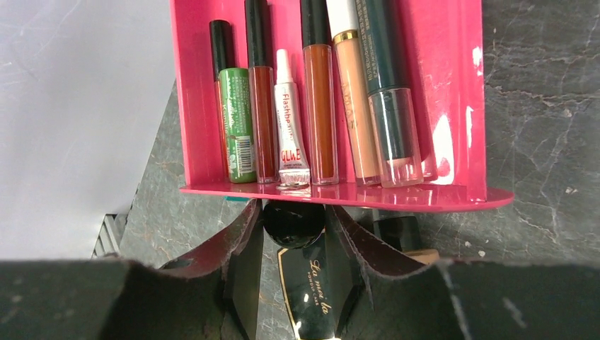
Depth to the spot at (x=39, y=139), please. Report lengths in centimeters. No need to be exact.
About 41 cm from the camera.
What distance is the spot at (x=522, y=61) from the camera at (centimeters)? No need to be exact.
That's 15 cm.
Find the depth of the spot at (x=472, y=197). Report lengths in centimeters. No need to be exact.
I'd estimate 10 cm.
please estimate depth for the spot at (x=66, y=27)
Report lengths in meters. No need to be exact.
The camera is 0.38 m from the spot at (x=66, y=27).
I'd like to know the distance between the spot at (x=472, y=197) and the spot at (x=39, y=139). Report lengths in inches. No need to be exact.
About 20 in.
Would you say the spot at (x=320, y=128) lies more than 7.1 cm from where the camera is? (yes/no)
yes
